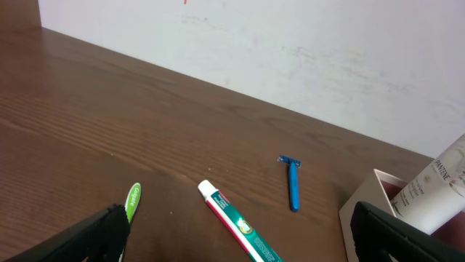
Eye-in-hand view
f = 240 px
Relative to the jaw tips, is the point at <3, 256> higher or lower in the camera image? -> lower
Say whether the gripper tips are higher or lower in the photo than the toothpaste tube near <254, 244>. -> higher
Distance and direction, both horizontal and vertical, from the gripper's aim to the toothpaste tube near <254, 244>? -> right 22mm and down 149mm
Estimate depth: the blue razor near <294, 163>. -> 403mm
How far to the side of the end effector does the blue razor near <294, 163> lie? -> right 102mm
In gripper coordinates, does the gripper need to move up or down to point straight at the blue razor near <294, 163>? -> down
